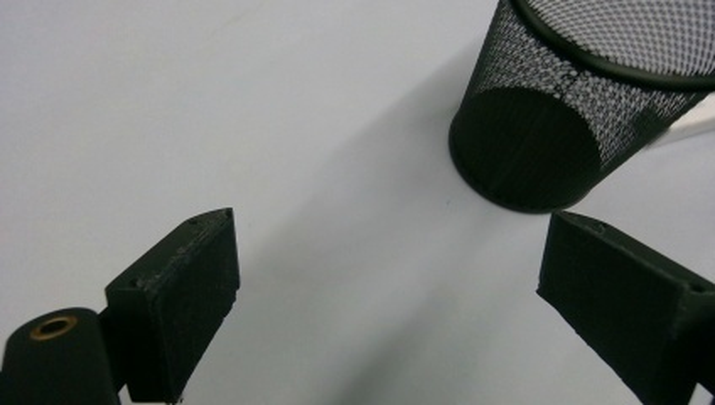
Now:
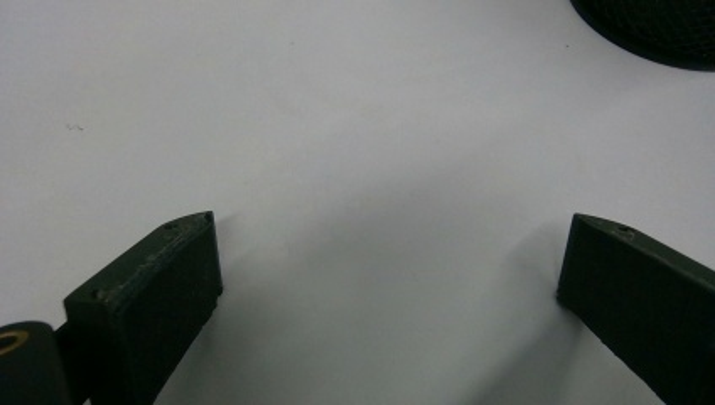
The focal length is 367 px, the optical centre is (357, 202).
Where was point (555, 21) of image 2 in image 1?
[442, 176]
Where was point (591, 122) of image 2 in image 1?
[465, 264]
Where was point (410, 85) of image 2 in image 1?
[340, 247]
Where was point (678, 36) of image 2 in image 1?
[519, 195]
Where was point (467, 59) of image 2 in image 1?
[380, 219]
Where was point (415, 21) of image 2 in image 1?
[341, 186]
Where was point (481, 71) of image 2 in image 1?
[390, 229]
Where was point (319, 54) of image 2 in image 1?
[272, 226]
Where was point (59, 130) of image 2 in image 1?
hidden
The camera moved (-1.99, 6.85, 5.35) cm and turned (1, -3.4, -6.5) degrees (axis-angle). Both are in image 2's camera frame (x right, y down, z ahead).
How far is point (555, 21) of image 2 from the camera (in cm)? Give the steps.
Same point in image 1: (442, 176)
Lens distortion: small
Without the rotation = (442, 176) rotated by (-1, 3.4, 6.5) degrees = (467, 193)
Disparity in y = 193 - 21 = 172 px
Pixels from centre = 193 - 202 = -9 px
Depth = (focal length × move down - pixels from centre × move ahead) / disparity = (367 × 6.85 - (-9) × 5.35) / 172 = (2513.95 - (-48.15)) / 172 = 2562.1 / 172 = 14.9 cm
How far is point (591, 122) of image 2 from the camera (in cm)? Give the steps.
Same point in image 1: (465, 264)
Lens distortion: small
Without the rotation = (465, 264) rotated by (-1, 3.4, 6.5) degrees = (481, 285)
Disparity in y = 285 - 122 = 163 px
Pixels from centre = 285 - 202 = 83 px
Depth = (focal length × move down - pixels from centre × move ahead) / disparity = (367 × 6.85 - 83 × 5.35) / 163 = (2513.95 - 444.05) / 163 = 2069.9 / 163 = 12.7 cm
